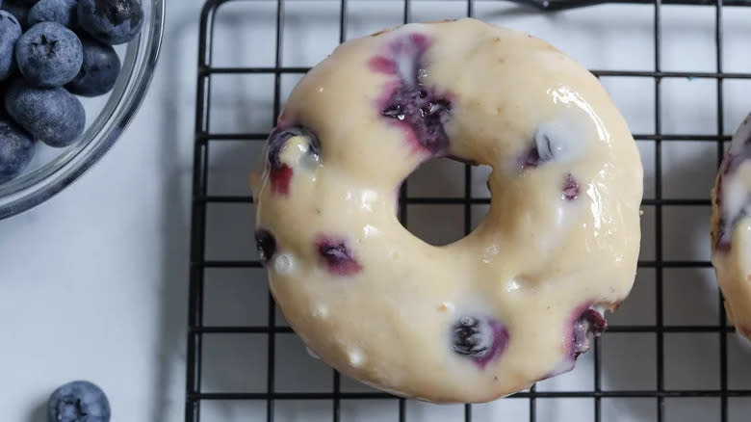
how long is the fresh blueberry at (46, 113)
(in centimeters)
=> 1.8 centimeters
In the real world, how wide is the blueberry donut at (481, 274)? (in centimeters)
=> 8.0 centimeters
